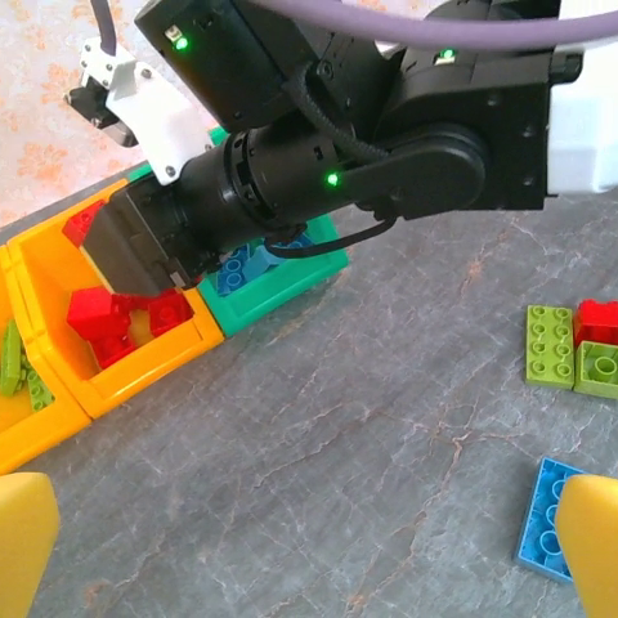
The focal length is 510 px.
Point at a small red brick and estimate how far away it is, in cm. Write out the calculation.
Position in the image: (601, 322)
Endpoints: (603, 303), (603, 343)
Size in pixels = 343 − 303 = 40 px
Actual size ≈ 2.8 cm
Depth = focal length × actual size / size in pixels = 510 × 2.8 / 40 = 35.7 cm
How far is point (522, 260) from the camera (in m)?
0.428
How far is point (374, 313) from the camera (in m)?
0.427
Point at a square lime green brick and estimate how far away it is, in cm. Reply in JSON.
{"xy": [604, 370], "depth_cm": 35.3}
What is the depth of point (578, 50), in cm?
16.1
